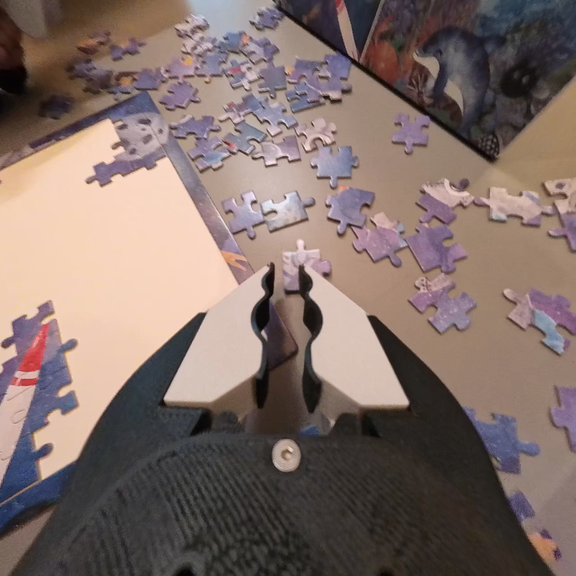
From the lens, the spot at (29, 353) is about 16.7cm away.
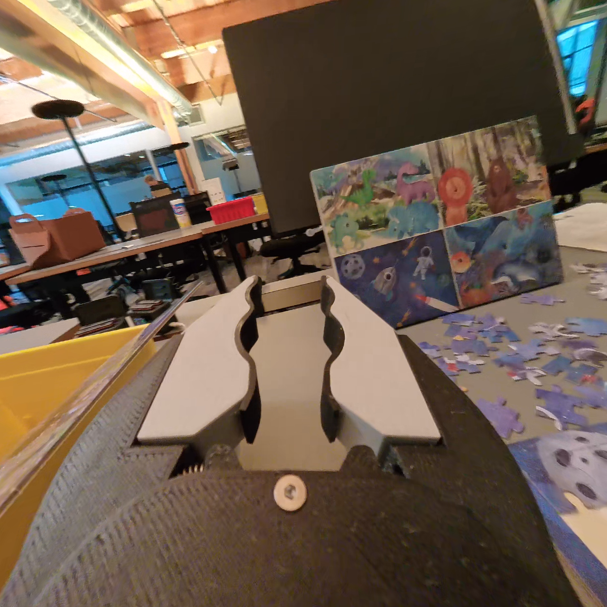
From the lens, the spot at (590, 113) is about 195.6cm away.
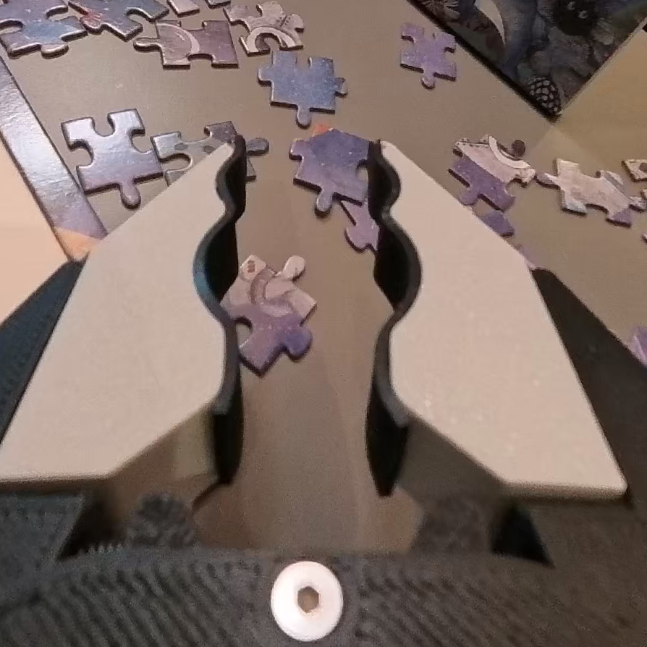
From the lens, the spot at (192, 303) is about 8.6cm away.
